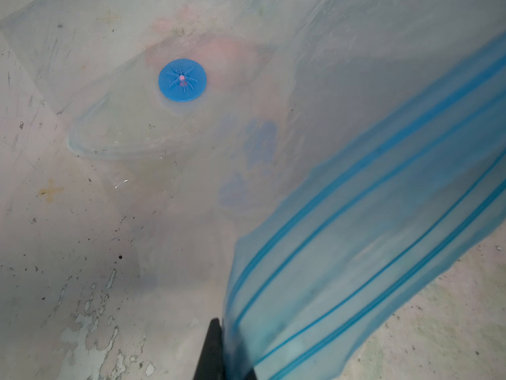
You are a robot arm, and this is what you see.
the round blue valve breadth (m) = 0.054
